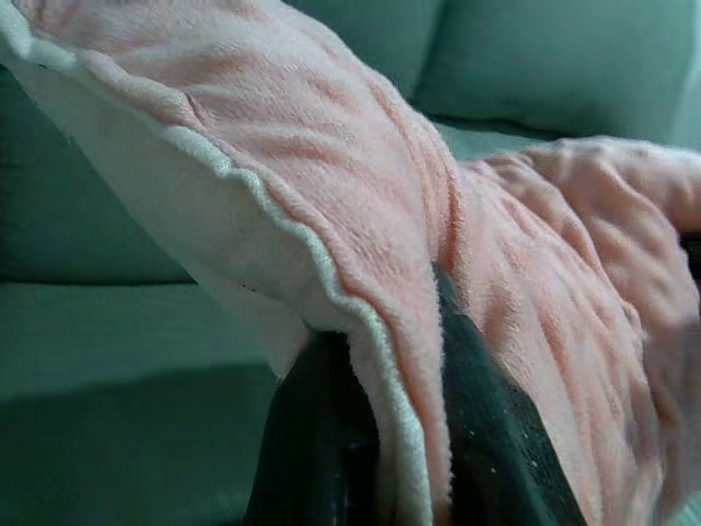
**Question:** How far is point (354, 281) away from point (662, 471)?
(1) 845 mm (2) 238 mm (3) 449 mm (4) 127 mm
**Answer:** 4

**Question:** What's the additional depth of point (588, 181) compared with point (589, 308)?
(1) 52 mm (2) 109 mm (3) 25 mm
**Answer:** 1

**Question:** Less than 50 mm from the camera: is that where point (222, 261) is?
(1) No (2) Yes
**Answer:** 1

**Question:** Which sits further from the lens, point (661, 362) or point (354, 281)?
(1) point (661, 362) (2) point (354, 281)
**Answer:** 1

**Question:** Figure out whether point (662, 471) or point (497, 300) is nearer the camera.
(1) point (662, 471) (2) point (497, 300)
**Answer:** 2

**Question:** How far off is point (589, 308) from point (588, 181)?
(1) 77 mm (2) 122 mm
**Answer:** 1

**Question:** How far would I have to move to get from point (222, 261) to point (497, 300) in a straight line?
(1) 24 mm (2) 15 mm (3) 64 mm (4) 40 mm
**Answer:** 3

